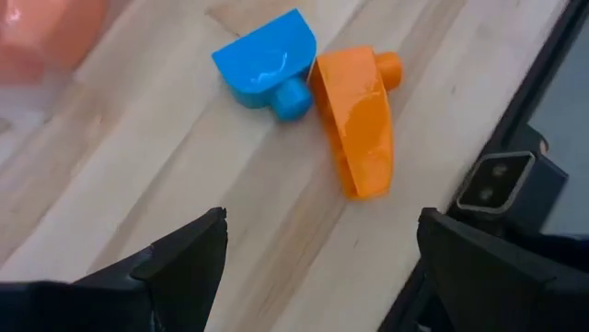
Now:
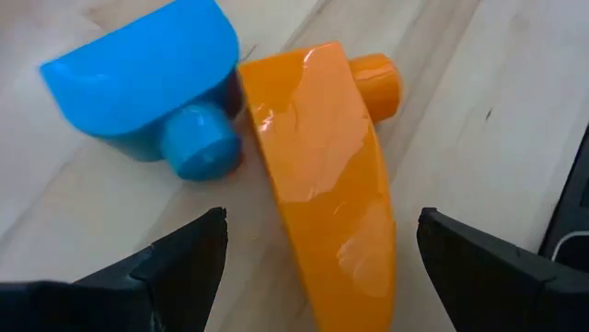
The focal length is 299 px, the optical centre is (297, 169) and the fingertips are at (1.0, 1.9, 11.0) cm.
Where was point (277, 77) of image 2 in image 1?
[336, 66]
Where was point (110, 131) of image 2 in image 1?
[249, 90]
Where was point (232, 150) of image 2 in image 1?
[307, 105]
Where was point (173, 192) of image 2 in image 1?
[268, 128]
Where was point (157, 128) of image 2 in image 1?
[272, 90]
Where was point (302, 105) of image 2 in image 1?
[349, 83]
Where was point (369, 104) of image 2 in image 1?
[384, 81]
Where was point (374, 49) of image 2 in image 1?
[388, 42]
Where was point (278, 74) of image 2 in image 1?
[337, 64]
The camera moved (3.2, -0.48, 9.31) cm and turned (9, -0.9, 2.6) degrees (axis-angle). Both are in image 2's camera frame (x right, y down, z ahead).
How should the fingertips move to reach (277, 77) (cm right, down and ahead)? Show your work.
Match in image 1: (336, 66)
Lens distortion: small
With the camera's turn undone = (336, 66) rotated by (-9, 0.9, -2.6) degrees = (336, 114)
Disparity in x = 336 - 277 = 59 px
Pixels from centre = 336 - 297 = 39 px
Depth = (focal length * move right - pixels from centre * move ahead) / disparity = (299 * 3.2 - 39 * 9.31) / 59 = (956.8 - 363.09) / 59 = 593.71 / 59 = 10.1 cm
Right of the camera = (x - centre x) * depth / focal length = (277 - 297) * 10.1 / 299 = -0.7 cm
Down from the camera = (y - centre y) * depth / focal length = (77 - 169) * 10.1 / 299 = -3.1 cm
Offset = (right, down, depth) - fingertips = (-0.7, -3.1, 10.1) - (1.0, 1.9, 11.0) = (-1.7, -5.0, -0.9) cm
Would the fingertips close on that exact spot? no
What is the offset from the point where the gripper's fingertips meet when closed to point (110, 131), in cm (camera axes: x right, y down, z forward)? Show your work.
Match in image 1: (249, 90)
Lens distortion: small
With the camera's turn undone = (249, 90) rotated by (-9, 0.9, -2.6) degrees = (253, 141)
Disparity in x = 253 - 110 = 143 px
Pixels from centre = 253 - 297 = -44 px
Depth = (focal length * move right - pixels from centre * move ahead) / disparity = (299 * 3.2 - (-44) * 9.31) / 143 = (956.8 - (-409.64)) / 143 = 1366.44 / 143 = 9.6 cm
Right of the camera = (x - centre x) * depth / focal length = (110 - 297) * 9.6 / 299 = -6.0 cm
Down from the camera = (y - centre y) * depth / focal length = (131 - 169) * 9.6 / 299 = -1.2 cm
Offset = (right, down, depth) - fingertips = (-6.0, -1.2, 9.6) - (1.0, 1.9, 11.0) = (-7.0, -3.1, -1.4) cm
Would the fingertips close on that exact spot? no
